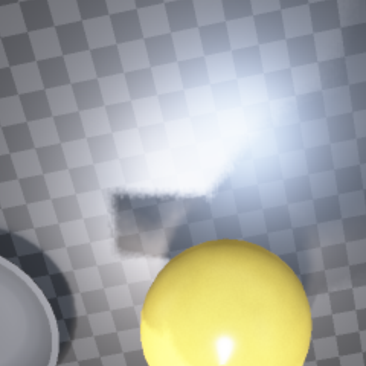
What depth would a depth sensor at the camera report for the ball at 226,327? 0.156m.
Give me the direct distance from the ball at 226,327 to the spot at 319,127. 0.095m.
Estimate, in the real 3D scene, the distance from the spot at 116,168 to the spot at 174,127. 0.031m.
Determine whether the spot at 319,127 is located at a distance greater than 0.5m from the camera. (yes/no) No.
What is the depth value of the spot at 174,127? 0.211m.
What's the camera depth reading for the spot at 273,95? 0.203m.
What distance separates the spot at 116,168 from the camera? 0.218m.
